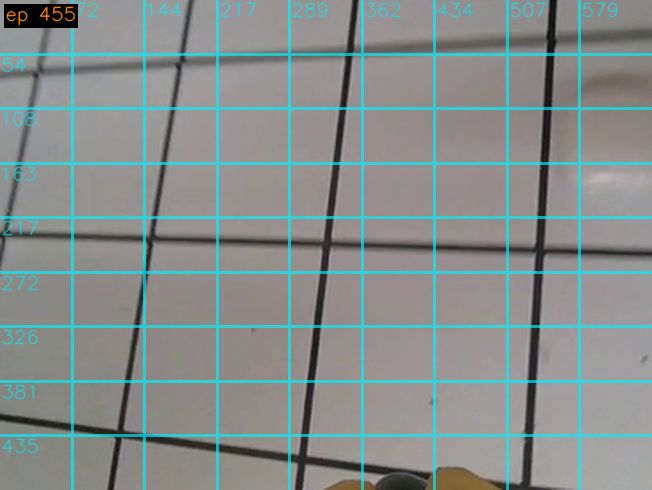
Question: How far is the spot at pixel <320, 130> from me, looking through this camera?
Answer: The camera is 13.8 inches from the spot at pixel <320, 130>.

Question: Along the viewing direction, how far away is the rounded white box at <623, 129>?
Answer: It's roughly 11.5 inches from the lens.

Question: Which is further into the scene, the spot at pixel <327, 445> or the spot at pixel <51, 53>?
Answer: Probably the spot at pixel <51, 53>.

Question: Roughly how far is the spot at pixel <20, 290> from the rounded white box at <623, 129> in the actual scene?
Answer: ~12.8 inches

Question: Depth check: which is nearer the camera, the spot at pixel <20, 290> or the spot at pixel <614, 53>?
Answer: The spot at pixel <614, 53> is closest.

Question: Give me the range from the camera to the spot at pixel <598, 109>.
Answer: The spot at pixel <598, 109> sits about 11.8 inches away.

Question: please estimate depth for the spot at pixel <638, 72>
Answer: About 11.7 inches from the camera.

